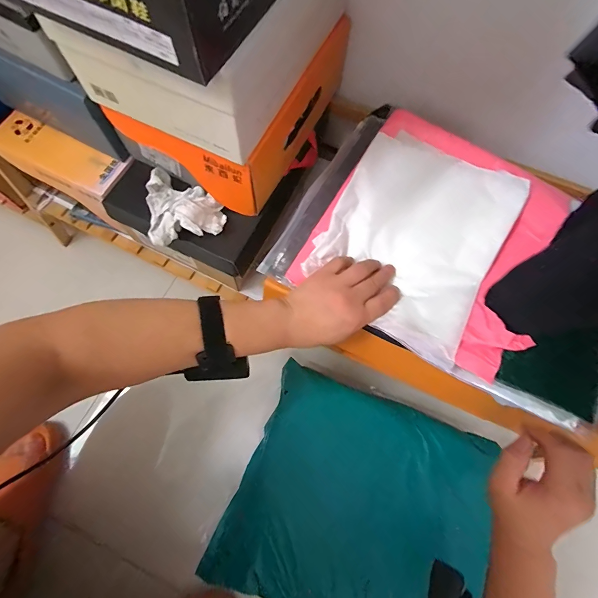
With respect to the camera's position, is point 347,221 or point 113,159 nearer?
point 347,221

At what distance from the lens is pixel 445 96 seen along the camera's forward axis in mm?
519

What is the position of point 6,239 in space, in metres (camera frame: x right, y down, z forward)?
(-0.665, -0.135, 0.757)

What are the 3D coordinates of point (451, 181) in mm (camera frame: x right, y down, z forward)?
(195, -150, 425)

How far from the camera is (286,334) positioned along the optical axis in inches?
13.90

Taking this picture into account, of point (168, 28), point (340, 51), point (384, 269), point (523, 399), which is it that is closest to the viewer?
point (168, 28)

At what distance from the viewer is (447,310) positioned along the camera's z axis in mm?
392

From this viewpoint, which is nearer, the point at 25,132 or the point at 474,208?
the point at 474,208

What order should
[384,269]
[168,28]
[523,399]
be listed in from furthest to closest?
[384,269] > [523,399] > [168,28]

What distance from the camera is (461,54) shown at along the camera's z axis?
1.552 ft

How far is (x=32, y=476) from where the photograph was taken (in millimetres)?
524

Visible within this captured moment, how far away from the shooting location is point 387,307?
15.02 inches

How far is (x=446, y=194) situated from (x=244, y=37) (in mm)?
288

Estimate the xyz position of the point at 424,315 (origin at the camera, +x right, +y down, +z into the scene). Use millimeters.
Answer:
(145, 20, 387)

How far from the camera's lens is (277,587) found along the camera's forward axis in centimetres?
42.7

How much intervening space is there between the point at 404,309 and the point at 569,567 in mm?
591

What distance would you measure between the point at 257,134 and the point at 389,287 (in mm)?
230

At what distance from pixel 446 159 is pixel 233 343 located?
1.167 feet

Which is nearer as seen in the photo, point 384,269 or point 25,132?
point 384,269

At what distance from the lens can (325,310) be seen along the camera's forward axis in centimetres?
35.7

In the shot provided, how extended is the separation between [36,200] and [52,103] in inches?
7.24

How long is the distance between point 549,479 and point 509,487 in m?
0.033

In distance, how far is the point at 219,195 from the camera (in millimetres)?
444
